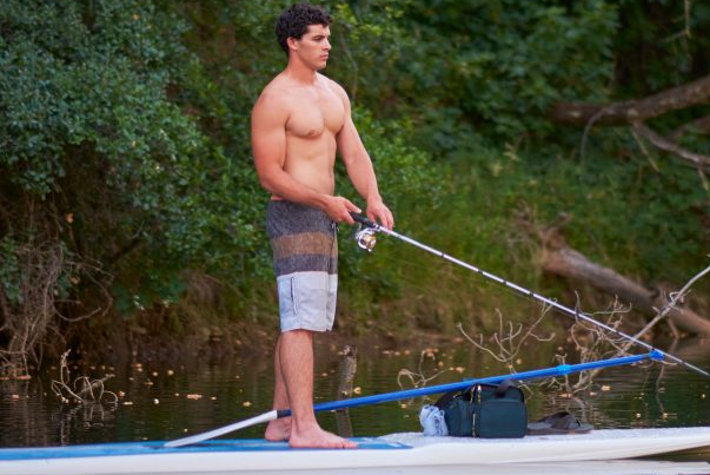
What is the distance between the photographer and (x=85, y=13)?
2622 centimetres

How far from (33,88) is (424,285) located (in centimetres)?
1149

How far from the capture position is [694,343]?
109 feet

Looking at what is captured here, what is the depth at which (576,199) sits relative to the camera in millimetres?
39261

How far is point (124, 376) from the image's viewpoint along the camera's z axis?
1015 inches

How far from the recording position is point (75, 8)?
83.4ft

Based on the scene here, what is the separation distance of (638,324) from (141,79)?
12.0 m

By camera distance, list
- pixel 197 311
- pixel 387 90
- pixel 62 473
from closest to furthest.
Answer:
pixel 62 473 < pixel 197 311 < pixel 387 90

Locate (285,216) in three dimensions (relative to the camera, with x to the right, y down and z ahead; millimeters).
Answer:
(-323, -99, 16342)

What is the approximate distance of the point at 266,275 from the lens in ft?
92.2

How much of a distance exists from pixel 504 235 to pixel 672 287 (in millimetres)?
2296

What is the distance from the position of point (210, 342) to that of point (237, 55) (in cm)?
257

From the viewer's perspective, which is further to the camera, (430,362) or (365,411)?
(430,362)

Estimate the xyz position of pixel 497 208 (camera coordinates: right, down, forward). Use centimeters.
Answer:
(153, -31, 3760)

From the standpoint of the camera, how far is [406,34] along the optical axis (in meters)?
34.8

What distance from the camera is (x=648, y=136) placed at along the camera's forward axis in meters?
39.4

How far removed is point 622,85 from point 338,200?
29.6 m

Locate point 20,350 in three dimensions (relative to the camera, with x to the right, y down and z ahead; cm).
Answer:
(-243, 82, 2560)

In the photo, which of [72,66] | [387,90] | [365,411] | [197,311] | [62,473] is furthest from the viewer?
[387,90]

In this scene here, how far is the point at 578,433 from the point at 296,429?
4.88 feet

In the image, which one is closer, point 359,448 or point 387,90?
point 359,448

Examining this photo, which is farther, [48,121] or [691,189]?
[691,189]

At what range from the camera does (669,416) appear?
19325mm
